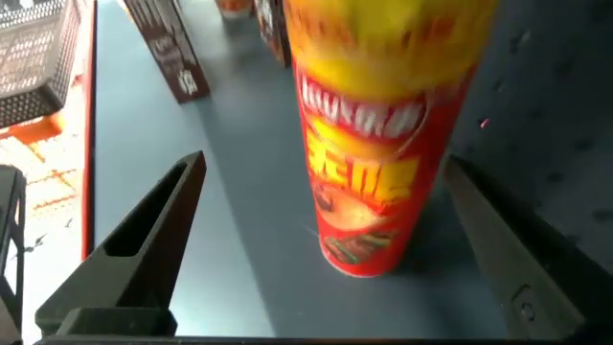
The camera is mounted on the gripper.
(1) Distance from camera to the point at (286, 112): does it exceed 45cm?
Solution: No.
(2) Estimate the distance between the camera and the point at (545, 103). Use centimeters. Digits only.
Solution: 14.3
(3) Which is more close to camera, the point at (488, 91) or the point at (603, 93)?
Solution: point at (603, 93)
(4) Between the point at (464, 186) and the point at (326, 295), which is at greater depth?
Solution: point at (326, 295)
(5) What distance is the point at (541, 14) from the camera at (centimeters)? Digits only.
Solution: 12.6
